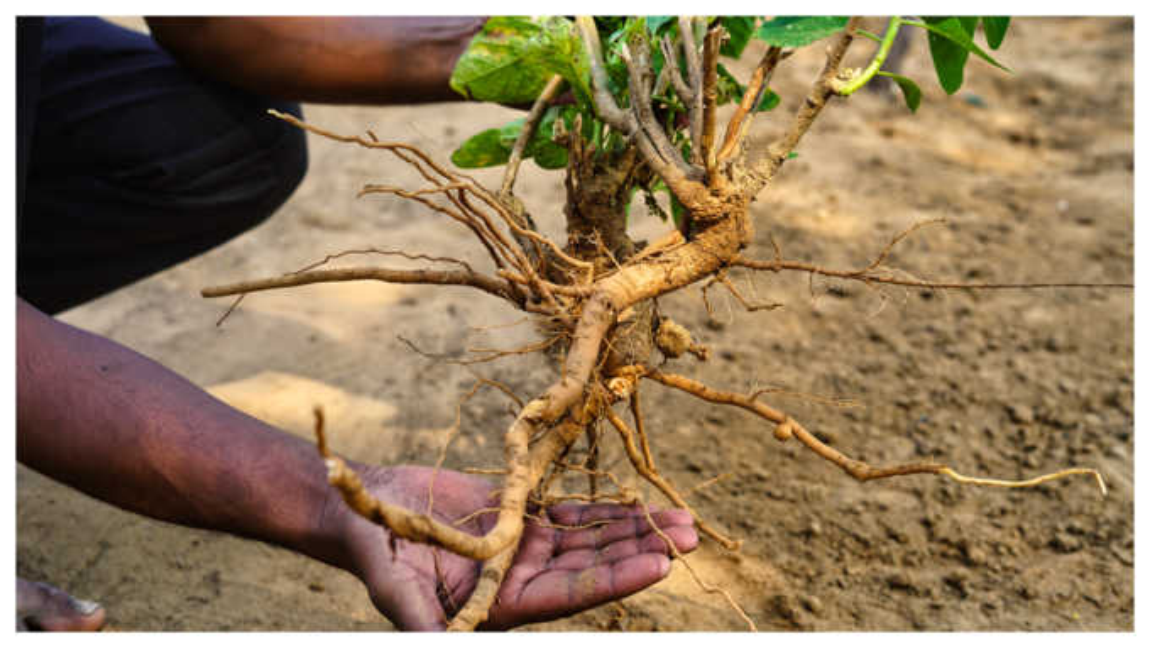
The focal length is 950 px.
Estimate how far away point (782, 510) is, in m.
0.649
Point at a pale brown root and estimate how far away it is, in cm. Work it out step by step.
Location: (831, 452)
Opposite edges: (645, 374), (1105, 489)
Apparent size = sqrt((1105 - 645)^2 + (489 - 374)^2) = 474 px
Physical size: about 24.0 cm
Distance = focal length * physical size / apparent size = 950 * 24.0 / 474 = 48.1 cm
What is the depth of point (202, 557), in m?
0.616
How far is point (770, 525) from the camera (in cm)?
63.7
